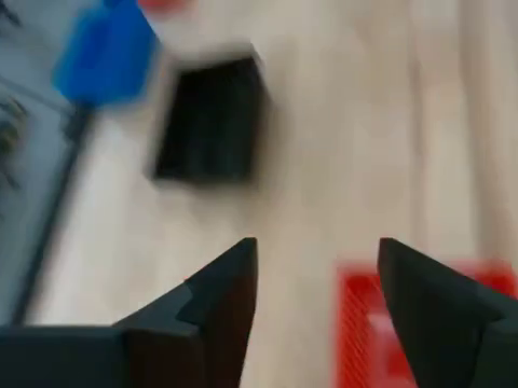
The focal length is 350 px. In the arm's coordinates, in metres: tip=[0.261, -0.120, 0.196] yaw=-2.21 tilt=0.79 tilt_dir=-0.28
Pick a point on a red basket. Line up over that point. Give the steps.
Red basket: pixel (372, 365)
Going straight down, the gripper lands at: (384, 306)
Offset right in the image ≈ -0.013 m
Offset up in the image ≈ -0.045 m
Image right, in the arm's axes = (cos(yaw), sin(yaw)) = (cos(-2.21), sin(-2.21)) = (-0.597, -0.803)
Image up, in the arm's axes = (-sin(yaw), cos(yaw)) = (0.803, -0.597)
Move = offset right · image right + offset up · image up = -0.013 · (-0.597, -0.803) + (-0.045) · (0.803, -0.597) = (-0.028, 0.037) m
Goal = tip + move = (0.261, -0.120) + (-0.028, 0.037) = (0.233, -0.083) m
Length of the move = √((-0.028)² + 0.037²) = 0.046 m
Lined up already (within 0.02 m)? 0.046 ≥ 0.02, so no
